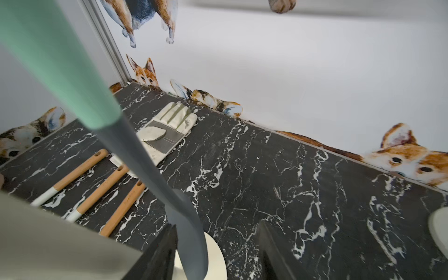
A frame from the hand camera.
To grasp the wooden handle near 137,190, the jaws have to slide left.
The fingertips would draw even with the wooden handle near 137,190 after a forward move of 19.0cm.
